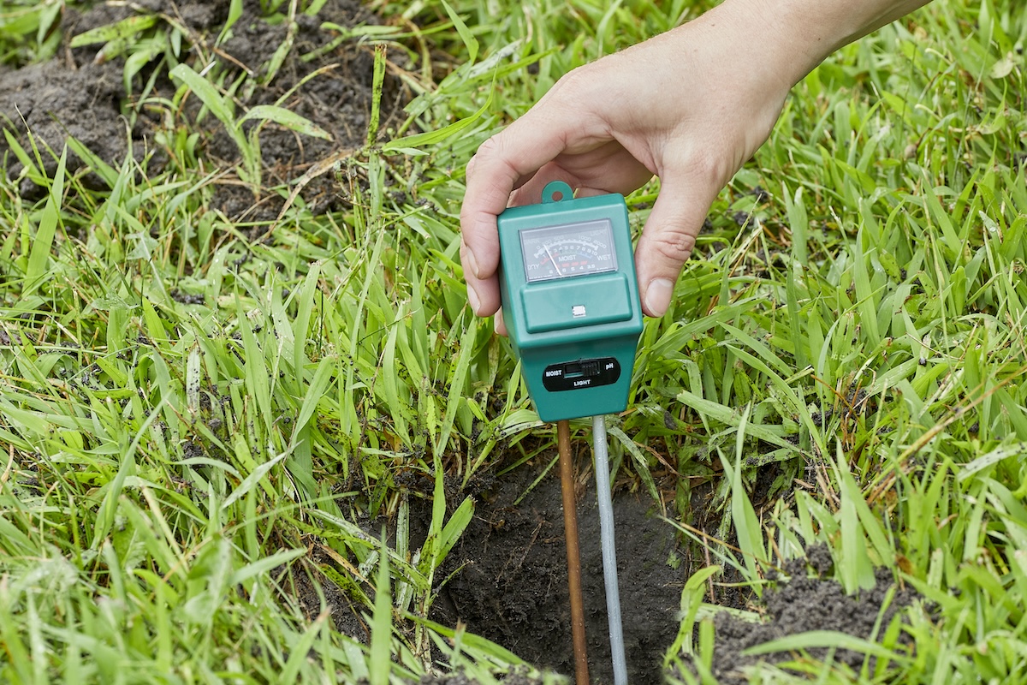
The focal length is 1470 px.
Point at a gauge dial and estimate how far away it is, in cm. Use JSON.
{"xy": [568, 251], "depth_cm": 62.1}
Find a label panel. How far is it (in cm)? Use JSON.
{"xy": [580, 374], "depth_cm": 62.5}
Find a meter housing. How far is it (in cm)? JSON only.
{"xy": [571, 300], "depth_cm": 61.2}
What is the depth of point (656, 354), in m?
0.70
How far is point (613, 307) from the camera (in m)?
0.61
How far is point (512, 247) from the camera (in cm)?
62.6
